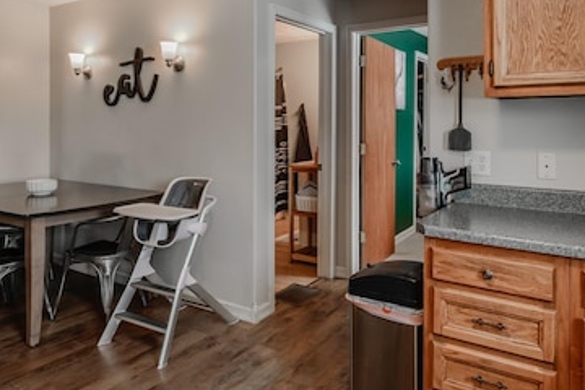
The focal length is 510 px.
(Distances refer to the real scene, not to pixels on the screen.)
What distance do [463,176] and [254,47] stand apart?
5.22 ft

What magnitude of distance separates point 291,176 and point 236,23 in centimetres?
197

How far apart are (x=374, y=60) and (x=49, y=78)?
9.90 ft

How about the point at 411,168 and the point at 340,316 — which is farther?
the point at 411,168

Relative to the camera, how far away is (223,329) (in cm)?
332

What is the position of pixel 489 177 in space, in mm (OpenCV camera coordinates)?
(906, -88, 2375)

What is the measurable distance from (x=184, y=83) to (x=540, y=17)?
241 centimetres

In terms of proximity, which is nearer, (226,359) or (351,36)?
(226,359)

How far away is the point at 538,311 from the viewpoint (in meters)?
1.74

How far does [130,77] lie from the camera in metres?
3.89

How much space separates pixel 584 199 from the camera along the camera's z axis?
2159 mm

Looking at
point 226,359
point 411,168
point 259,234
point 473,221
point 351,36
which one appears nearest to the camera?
point 473,221

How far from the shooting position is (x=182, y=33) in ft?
11.6

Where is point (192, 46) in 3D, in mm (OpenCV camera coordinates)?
(-716, -1066, 3490)

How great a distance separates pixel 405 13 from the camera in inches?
152

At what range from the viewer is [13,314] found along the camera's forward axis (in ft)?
11.5

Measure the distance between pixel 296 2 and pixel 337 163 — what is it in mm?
1338

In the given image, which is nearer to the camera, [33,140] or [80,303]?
[80,303]

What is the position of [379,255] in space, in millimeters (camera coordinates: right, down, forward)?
(757, 517, 4568)

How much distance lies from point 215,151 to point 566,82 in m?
2.23

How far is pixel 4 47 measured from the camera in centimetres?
423

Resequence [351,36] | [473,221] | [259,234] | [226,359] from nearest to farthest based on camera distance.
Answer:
[473,221] → [226,359] → [259,234] → [351,36]

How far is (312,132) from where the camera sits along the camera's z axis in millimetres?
6750
